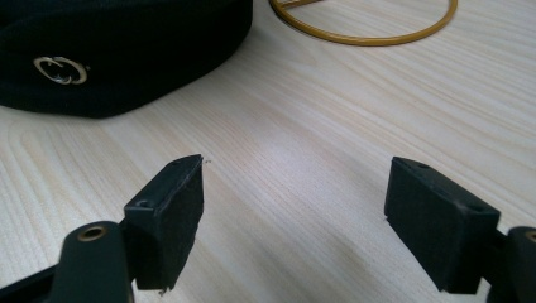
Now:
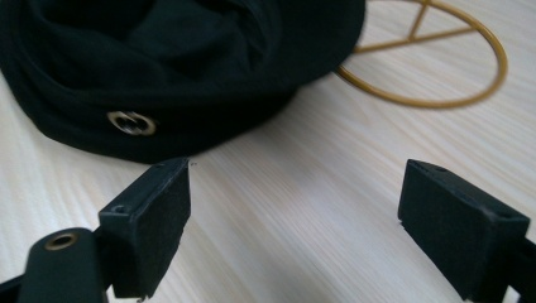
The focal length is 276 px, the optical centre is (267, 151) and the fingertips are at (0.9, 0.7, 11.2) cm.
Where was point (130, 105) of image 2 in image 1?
[54, 46]
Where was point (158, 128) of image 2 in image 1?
[89, 74]
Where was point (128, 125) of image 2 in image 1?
[56, 73]
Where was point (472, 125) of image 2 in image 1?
[423, 59]
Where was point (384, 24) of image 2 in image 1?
out of view
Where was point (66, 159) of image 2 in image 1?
[5, 122]
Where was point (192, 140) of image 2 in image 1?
[132, 89]
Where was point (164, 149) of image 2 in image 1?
[102, 99]
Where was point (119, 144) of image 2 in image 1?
[54, 98]
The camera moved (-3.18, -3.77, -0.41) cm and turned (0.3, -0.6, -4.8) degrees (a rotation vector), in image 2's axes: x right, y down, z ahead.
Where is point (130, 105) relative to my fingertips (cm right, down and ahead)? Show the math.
Match in image 1: (54, 46)
Lens distortion: small
Without the rotation = (54, 46) rotated by (-0.3, 0.6, 4.8) degrees = (68, 31)
Shift in y = 31 − 105 = -74 px
Pixels from centre = 31 − 151 = -120 px
Depth = (focal length × move down − pixels from centre × move ahead) ÷ shift = (276 × (-3.77) − (-120) × (-0.41)) ÷ (-74) = (-1040.52 − 49.2) ÷ (-74) = -1089.72 ÷ (-74) = 14.7 cm
Right of the camera = (x − centre x) × depth ÷ focal length = (130 − 267) × 14.7 ÷ 276 = -7.3 cm
Down from the camera = (y − centre y) × depth ÷ focal length = (105 − 151) × 14.7 ÷ 276 = -2.4 cm
From the fingertips = (right, down, depth) − fingertips = (-7.3, -2.4, 14.7) − (0.9, 0.7, 11.2) = (-8.2, -3.1, 3.5) cm
If I closed now, would that point be between the fingertips? no
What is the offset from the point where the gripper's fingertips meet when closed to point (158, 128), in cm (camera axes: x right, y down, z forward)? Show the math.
Match in image 1: (89, 74)
Lens distortion: small
Without the rotation = (89, 74) rotated by (-0.3, 0.6, 4.8) degrees = (100, 62)
Shift in y = 62 − 128 = -66 px
Pixels from centre = 62 − 151 = -89 px
Depth = (focal length × move down − pixels from centre × move ahead) ÷ shift = (276 × (-3.77) − (-89) × (-0.41)) ÷ (-66) = (-1040.52 − 36.49) ÷ (-66) = -1077.01 ÷ (-66) = 16.3 cm
Right of the camera = (x − centre x) × depth ÷ focal length = (158 − 267) × 16.3 ÷ 276 = -6.4 cm
Down from the camera = (y − centre y) × depth ÷ focal length = (128 − 151) × 16.3 ÷ 276 = -1.4 cm
From the fingertips = (right, down, depth) − fingertips = (-6.4, -1.4, 16.3) − (0.9, 0.7, 11.2) = (-7.3, -2.1, 5.1) cm
If I closed now, would that point be between the fingertips? no
